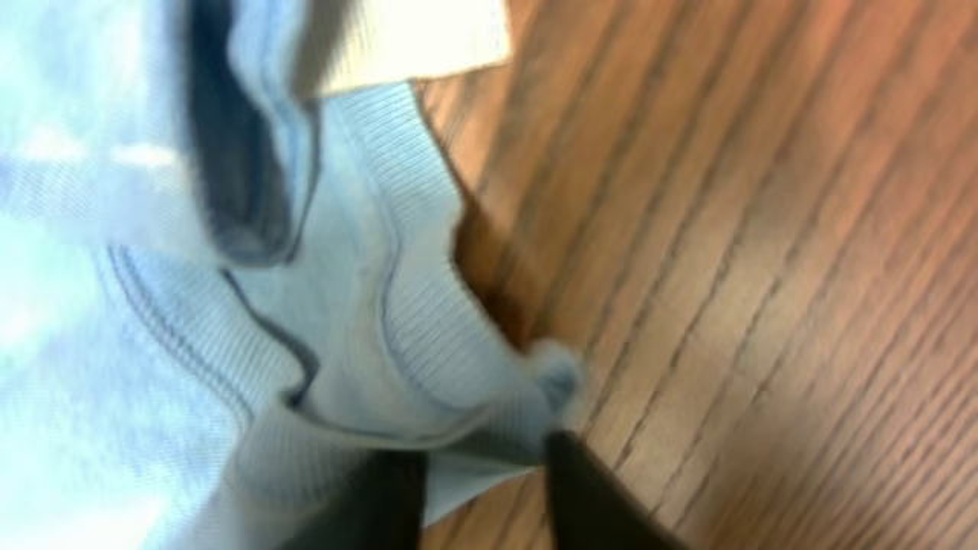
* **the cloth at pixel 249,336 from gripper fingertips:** 2.1 inches
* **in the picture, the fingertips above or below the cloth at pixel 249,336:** below
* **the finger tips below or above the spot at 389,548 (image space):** above
